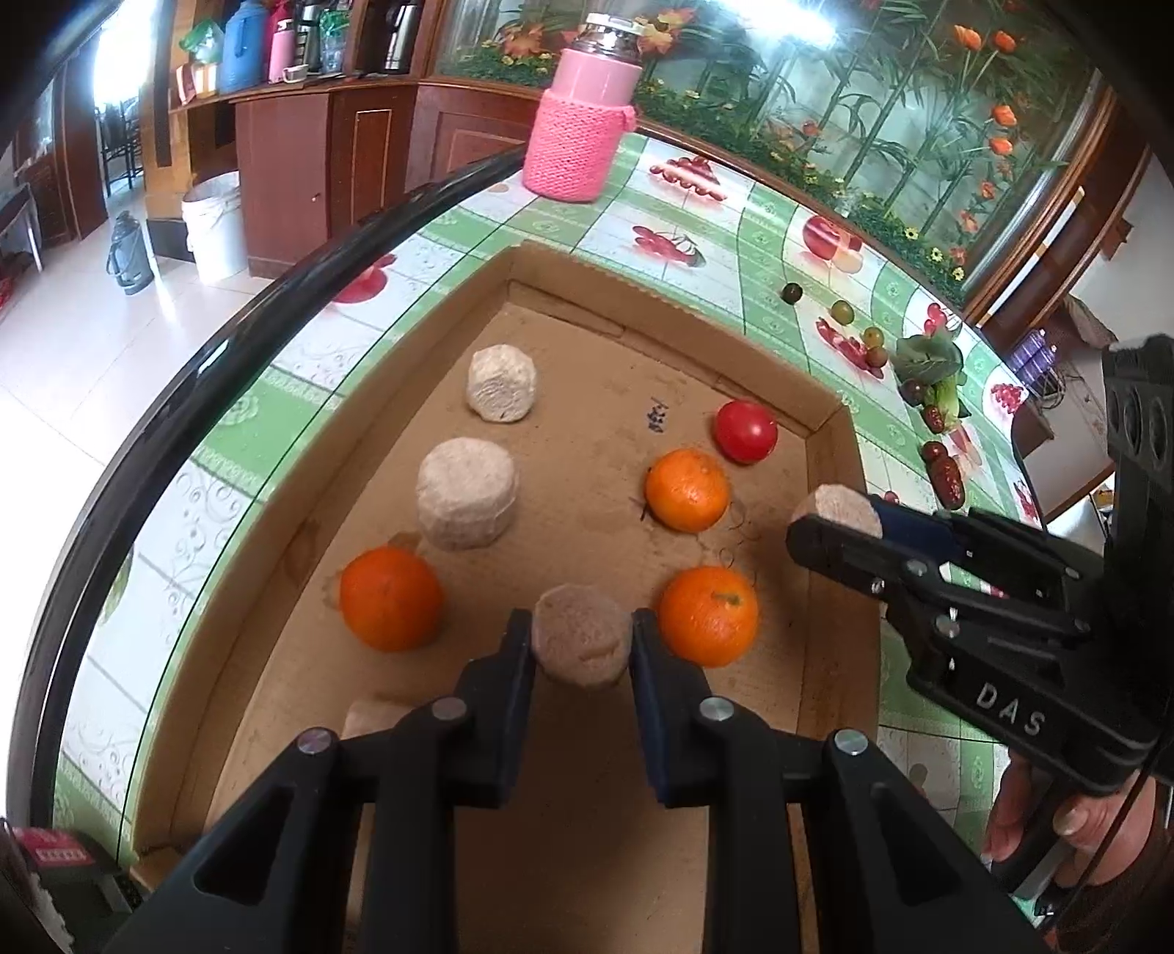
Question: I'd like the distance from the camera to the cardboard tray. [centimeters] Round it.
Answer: about 16 centimetres

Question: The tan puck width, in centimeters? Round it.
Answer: about 2 centimetres

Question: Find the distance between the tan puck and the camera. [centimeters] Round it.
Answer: about 10 centimetres

